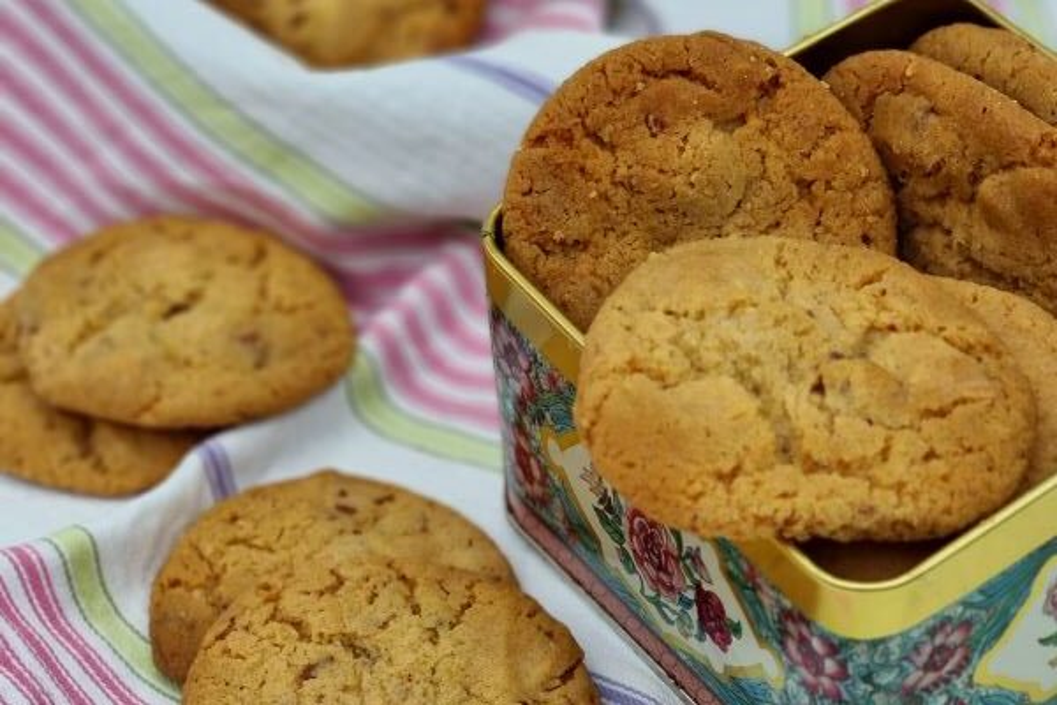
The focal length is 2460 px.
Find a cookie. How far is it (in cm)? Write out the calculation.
Pixel: (800, 397)
Edges: (582, 365), (1033, 429)
Span in pixels = sqrt((1033 - 582)^2 + (429 - 365)^2) = 456 px
Real span ≈ 7.4 cm
Distance = focal length * real span / span in pixels = 2460 * 7.4 / 456 = 39.9 cm
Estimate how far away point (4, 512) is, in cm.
52.6
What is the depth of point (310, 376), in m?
0.547
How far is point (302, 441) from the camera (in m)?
0.550
